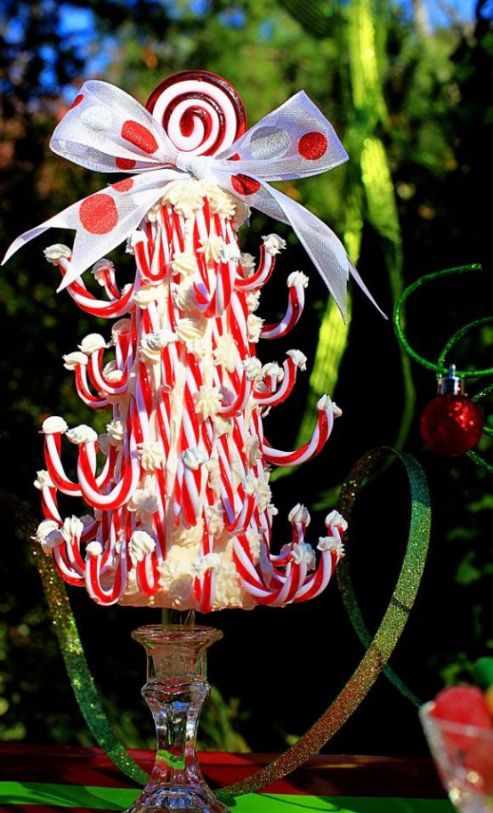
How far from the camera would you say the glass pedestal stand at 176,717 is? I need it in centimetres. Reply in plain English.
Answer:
The glass pedestal stand at 176,717 appears at a camera distance of 81.7cm.
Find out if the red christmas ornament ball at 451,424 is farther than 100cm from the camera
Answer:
No.
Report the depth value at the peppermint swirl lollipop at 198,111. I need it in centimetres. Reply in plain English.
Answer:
Seen from the camera, the peppermint swirl lollipop at 198,111 lies at a depth of 83.8cm.
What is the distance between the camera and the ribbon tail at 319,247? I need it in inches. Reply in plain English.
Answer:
Looking through the camera, the ribbon tail at 319,247 is about 33.6in away.
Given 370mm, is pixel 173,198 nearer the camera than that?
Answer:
No.
